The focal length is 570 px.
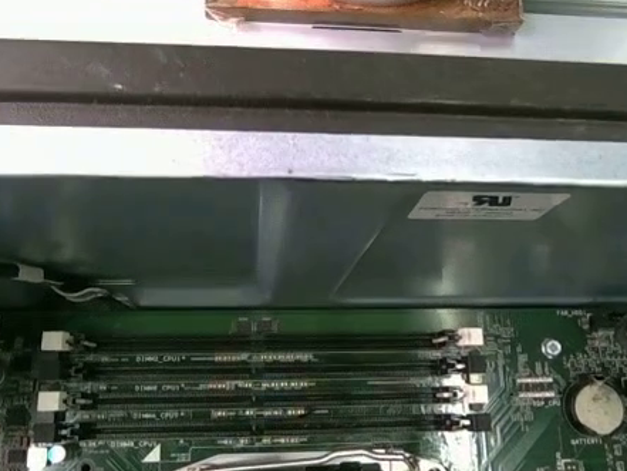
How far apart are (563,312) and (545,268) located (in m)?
0.072

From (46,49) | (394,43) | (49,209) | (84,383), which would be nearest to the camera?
(46,49)

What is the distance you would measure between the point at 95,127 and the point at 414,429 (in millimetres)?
175

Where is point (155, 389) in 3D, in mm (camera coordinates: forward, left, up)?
(203, 58, -56)

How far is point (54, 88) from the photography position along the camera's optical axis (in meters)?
0.072

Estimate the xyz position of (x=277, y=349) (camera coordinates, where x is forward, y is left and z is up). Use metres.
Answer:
(0.212, 0.013, -0.043)

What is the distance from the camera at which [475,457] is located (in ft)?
0.689

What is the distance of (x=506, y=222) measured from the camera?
129mm

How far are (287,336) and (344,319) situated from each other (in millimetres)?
23

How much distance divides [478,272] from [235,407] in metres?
0.100

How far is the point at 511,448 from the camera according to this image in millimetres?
213

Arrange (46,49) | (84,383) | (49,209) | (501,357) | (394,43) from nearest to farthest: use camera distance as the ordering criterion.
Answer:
(46,49) < (49,209) < (84,383) < (501,357) < (394,43)

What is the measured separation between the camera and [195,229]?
0.137 meters

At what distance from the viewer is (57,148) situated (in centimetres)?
7.1

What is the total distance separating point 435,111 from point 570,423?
186 millimetres

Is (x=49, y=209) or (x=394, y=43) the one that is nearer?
(x=49, y=209)

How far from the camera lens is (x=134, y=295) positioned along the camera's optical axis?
0.201m

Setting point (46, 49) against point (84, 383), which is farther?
point (84, 383)

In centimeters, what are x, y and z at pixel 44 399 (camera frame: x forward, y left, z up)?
(18.2, 8.9, -5.4)

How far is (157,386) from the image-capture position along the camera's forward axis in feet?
0.666

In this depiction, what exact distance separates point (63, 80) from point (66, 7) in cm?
23.4

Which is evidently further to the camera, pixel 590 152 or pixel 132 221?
pixel 132 221

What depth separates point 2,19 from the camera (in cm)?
26.5
